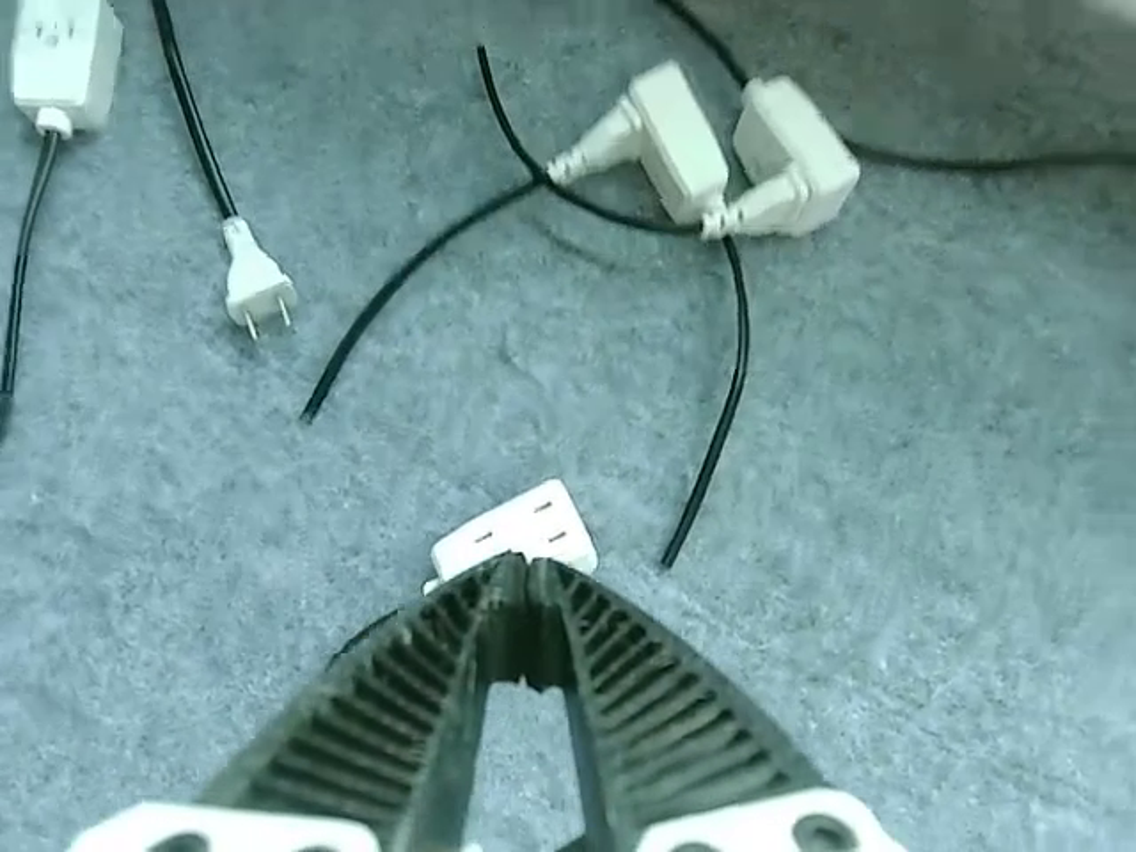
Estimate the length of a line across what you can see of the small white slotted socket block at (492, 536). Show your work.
Physical size ≈ 4.9 cm
Opposite edges: (435, 543), (584, 525)
Size in pixels = √((584 - 435)² + (543 - 525)²) = 150 px
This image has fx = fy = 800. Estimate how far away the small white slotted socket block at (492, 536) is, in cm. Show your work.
Depth = focal length × physical size / size in pixels = 800 × 4.9 / 150 = 26.1 cm
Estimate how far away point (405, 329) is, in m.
0.30
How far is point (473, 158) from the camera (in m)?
0.31
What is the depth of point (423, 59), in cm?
32.0
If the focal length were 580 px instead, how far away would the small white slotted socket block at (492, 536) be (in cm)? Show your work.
Depth = focal length × physical size / size in pixels = 580 × 4.9 / 150 = 18.9 cm
